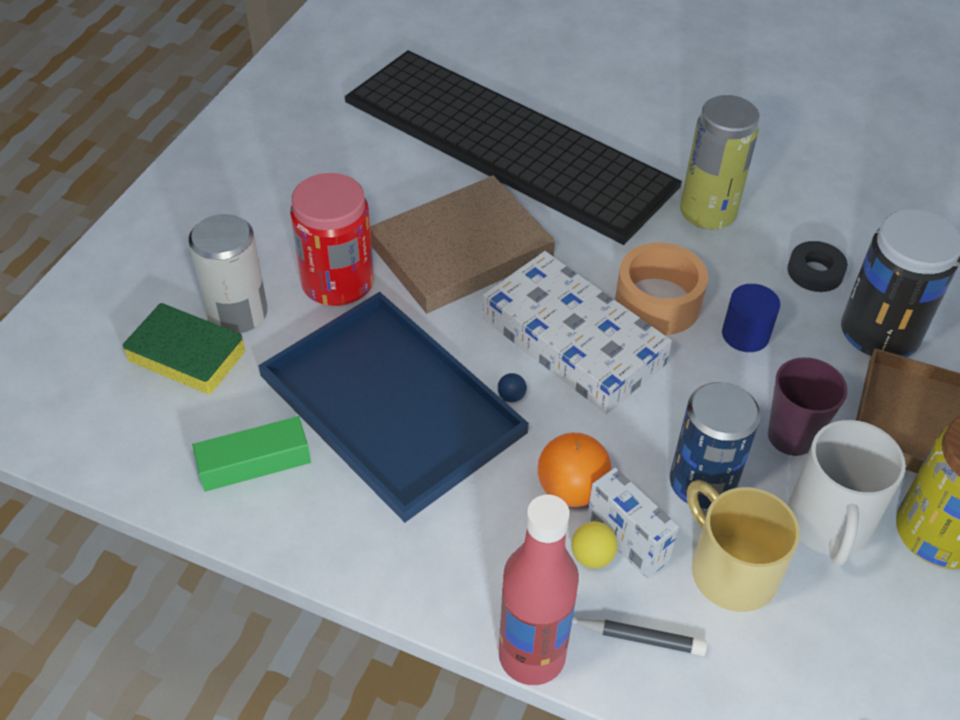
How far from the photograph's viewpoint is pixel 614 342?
1183 mm

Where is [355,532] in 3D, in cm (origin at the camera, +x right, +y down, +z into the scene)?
(-11.8, 16.4, 107.9)

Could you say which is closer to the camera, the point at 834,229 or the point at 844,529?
the point at 844,529

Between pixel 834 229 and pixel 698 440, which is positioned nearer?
pixel 698 440

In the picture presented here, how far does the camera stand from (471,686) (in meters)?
1.77

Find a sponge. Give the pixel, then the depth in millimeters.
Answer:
(184, 348), 1185 millimeters

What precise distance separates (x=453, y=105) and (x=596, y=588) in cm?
70.0

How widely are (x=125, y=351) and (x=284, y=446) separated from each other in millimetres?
224

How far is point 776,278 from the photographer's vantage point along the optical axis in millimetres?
1303

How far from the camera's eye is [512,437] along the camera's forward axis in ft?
3.73

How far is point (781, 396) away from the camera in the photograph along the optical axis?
1085 mm

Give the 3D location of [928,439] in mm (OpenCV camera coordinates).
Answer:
(456, 81, 1156)

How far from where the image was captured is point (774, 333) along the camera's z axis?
1.25 metres

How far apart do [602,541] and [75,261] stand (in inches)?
27.30

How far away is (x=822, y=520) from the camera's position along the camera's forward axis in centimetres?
103.9

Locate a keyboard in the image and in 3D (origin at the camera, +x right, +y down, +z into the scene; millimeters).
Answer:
[516,145], at (46, -268, 1420)

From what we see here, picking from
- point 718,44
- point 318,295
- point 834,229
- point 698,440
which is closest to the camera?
point 698,440

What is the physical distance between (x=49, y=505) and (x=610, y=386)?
4.020 feet

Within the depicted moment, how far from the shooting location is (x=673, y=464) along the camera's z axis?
1.10 m
